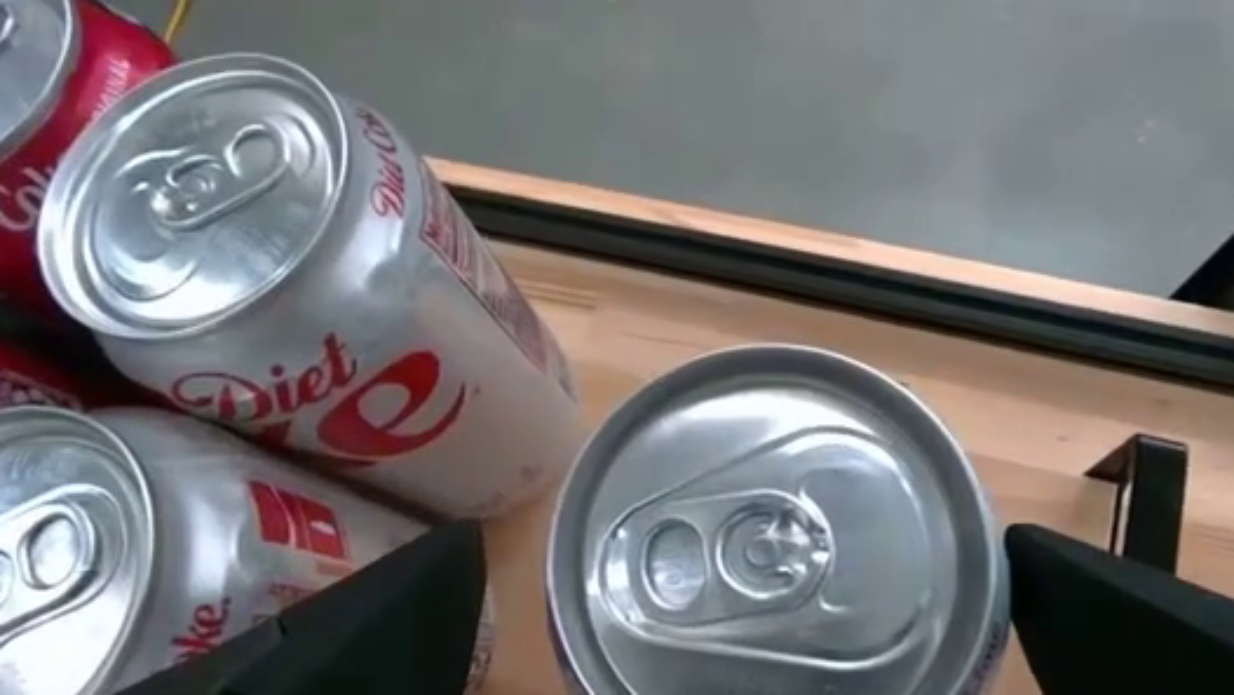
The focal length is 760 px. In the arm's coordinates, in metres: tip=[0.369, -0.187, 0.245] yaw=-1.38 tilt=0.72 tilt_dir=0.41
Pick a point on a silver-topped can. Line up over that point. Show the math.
Silver-topped can: pixel (770, 574)
Where the gripper would land: (762, 552)
Offset right in the picture ≈ 0.001 m
Offset up in the picture ≈ -0.004 m
Picture right, in the arm's axes = (cos(yaw), sin(yaw)) = (cos(-1.38), sin(-1.38)) = (0.190, -0.982)
Picture up, in the arm's axes = (-sin(yaw), cos(yaw)) = (0.982, 0.190)
Move = offset right · picture right + offset up · picture up = 0.001 · (0.190, -0.982) + (-0.004) · (0.982, 0.190) = (-0.004, -0.002) m
New position = tip + move = (0.369, -0.187) + (-0.004, -0.002) = (0.365, -0.189) m
Distance to move = √((-0.004)² + (-0.002)²) = 0.004 m
Lined up before moving (within 0.02 m)? 0.004 < 0.02, so yes
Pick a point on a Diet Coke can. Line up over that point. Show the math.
Diet Coke can: pixel (313, 289)
Where the gripper would land: (762, 552)
Offset right in the picture ≈ -0.068 m
Offset up in the picture ≈ 0.041 m
Picture right, in the arm's axes = (cos(yaw), sin(yaw)) = (cos(-1.38), sin(-1.38)) = (0.190, -0.982)
Picture up, in the arm's axes = (-sin(yaw), cos(yaw)) = (0.982, 0.190)
Move = offset right · picture right + offset up · picture up = -0.068 · (0.190, -0.982) + 0.041 · (0.982, 0.190) = (0.027, 0.075) m
New position = tip + move = (0.369, -0.187) + (0.027, 0.075) = (0.396, -0.112) m
Distance to move = √(0.027² + 0.075²) = 0.080 m
Lined up before moving (within 0.02 m)? 0.080 ≥ 0.02, so no
